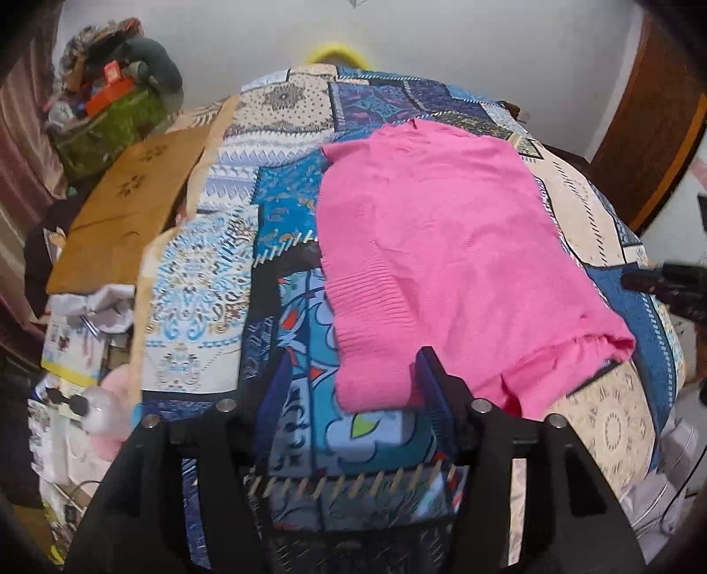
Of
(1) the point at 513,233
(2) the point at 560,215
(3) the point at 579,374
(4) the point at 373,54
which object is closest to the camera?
(3) the point at 579,374

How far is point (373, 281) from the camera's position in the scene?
6.97 inches

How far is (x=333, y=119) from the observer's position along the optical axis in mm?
494

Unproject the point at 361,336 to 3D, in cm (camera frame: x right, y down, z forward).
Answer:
(0.4, 2.9, 15.2)

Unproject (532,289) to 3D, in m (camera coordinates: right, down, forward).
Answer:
(0.136, 0.003, 0.175)

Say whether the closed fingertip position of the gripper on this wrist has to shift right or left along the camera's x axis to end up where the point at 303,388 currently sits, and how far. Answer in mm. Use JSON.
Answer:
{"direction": "left", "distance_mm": 31}

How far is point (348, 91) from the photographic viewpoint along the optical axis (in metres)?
0.534

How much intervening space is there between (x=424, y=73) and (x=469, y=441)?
1.670 meters

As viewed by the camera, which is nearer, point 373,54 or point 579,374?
point 579,374

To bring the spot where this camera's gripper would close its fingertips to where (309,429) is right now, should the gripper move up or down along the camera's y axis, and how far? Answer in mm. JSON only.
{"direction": "down", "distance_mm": 47}

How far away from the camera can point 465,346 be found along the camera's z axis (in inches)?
5.83

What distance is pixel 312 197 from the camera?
0.911 feet

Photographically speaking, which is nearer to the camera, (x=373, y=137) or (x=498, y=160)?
(x=498, y=160)

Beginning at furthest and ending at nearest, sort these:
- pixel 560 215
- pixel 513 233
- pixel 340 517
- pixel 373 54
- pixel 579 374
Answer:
1. pixel 373 54
2. pixel 560 215
3. pixel 513 233
4. pixel 579 374
5. pixel 340 517

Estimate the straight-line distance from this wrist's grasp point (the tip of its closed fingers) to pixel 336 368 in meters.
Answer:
0.034

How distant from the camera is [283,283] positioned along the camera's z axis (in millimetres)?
231

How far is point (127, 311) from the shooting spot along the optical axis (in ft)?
1.018

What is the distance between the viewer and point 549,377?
0.123 meters

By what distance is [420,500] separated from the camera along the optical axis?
0.337ft

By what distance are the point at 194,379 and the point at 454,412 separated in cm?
21.3

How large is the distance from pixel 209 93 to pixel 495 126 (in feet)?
4.886

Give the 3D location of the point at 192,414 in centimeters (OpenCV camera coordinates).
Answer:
(-13.4, 10.7, 17.6)

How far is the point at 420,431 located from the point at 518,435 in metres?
0.071

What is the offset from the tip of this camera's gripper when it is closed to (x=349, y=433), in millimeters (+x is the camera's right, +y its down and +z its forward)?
(-3, 45, 0)

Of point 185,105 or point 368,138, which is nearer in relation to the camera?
point 368,138

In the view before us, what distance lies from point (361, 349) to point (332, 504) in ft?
0.297

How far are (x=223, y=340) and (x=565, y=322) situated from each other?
0.279m
